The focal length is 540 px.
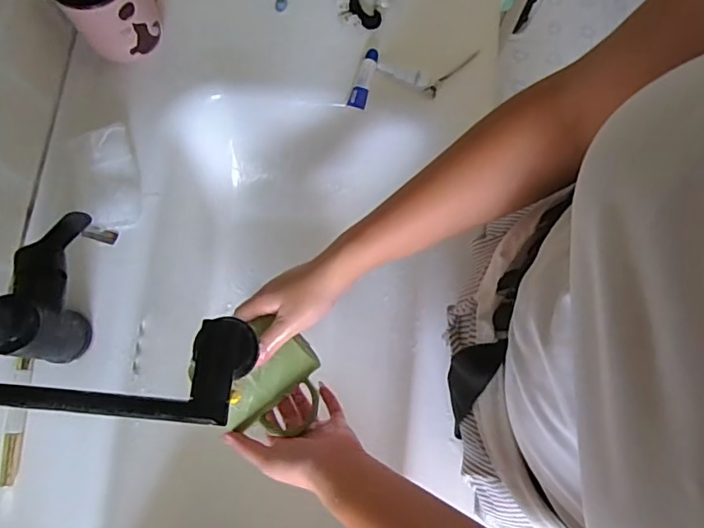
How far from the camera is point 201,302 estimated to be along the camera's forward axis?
641 millimetres

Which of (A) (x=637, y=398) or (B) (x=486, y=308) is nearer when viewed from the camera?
(A) (x=637, y=398)

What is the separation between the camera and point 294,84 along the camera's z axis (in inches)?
23.96

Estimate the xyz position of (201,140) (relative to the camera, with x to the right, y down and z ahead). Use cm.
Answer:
(-17.1, -14.1, 61.0)

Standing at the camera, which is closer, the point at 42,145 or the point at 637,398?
the point at 637,398

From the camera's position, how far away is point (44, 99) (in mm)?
562

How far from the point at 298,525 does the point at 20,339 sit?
37.3cm

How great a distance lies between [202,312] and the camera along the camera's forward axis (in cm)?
64.0

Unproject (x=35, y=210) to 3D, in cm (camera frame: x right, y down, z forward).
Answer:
(-32.1, -5.4, 54.6)

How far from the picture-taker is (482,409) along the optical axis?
393 millimetres

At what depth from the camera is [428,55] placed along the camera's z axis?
60.2 cm

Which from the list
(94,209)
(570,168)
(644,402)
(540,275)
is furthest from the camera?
(94,209)

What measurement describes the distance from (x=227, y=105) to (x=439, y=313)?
329 millimetres

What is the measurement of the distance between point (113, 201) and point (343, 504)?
373mm

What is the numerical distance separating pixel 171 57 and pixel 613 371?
1.841ft

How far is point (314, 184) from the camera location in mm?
659

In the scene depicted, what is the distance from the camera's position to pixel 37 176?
560 millimetres

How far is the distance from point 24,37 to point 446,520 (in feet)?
1.888

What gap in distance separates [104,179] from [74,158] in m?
0.040

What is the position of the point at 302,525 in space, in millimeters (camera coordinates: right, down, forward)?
(-58, 304, 625)

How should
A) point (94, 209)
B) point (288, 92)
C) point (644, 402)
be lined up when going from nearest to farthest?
point (644, 402), point (94, 209), point (288, 92)

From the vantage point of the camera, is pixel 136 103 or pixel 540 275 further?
pixel 136 103

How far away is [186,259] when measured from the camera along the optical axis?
0.627m
